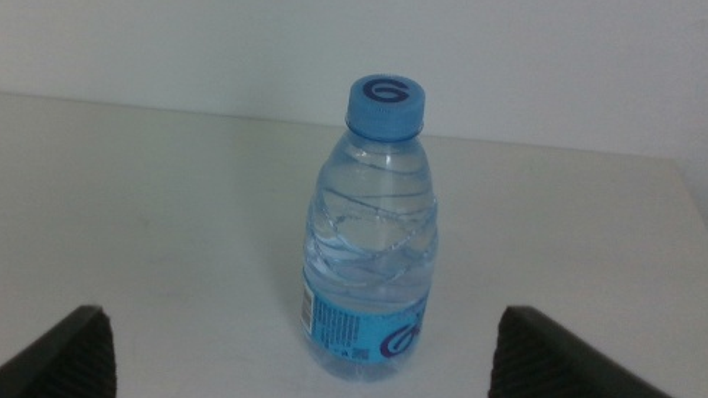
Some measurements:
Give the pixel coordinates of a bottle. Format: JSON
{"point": [372, 255]}

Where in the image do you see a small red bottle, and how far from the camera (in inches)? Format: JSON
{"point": null, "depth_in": null}

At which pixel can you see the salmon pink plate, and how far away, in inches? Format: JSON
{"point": null, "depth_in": null}

